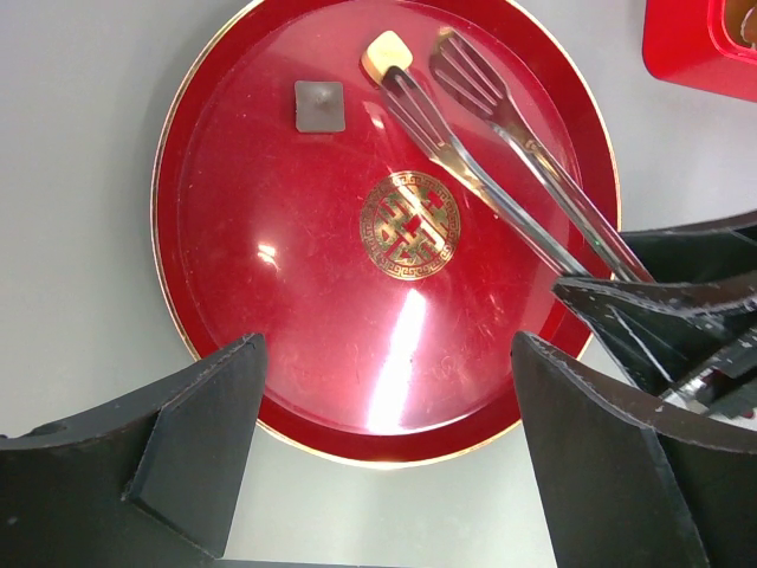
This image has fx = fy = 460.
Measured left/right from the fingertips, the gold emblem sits 1.5 cm right.
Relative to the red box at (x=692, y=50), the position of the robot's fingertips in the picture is lower.
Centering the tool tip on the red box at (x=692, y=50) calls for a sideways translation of 21.5 cm right.
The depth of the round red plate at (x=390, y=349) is 30.4 cm.
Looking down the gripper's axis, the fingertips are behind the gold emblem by 14.6 cm.
